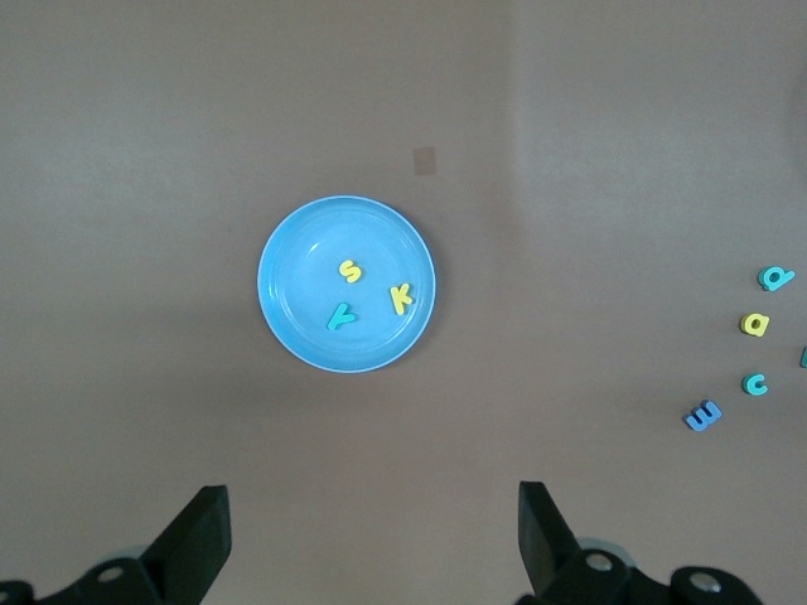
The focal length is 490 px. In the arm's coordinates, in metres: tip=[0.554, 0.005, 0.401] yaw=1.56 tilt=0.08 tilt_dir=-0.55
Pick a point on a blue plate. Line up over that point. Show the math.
Blue plate: at (341, 261)
Where the gripper would land: (413, 306)
Error right in the image ≈ -0.082 m
Error up in the image ≈ 0.052 m
Image right, in the arm's axes = (cos(yaw), sin(yaw)) = (cos(1.56), sin(1.56)) = (0.011, 1.000)
Image up, in the arm's axes = (-sin(yaw), cos(yaw)) = (-1.000, 0.011)
Move = error right * image right + error up * image up = -0.082 * (0.011, 1.000) + 0.052 * (-1.000, 0.011) = (-0.053, -0.081) m
Target = tip + move = (0.554, 0.005) + (-0.053, -0.081) = (0.501, -0.076) m
Length of the move = sqrt((-0.053)^2 + (-0.081)^2) = 0.097 m
Lined up before moving (within 0.02 m)? 0.097 >= 0.02, so no
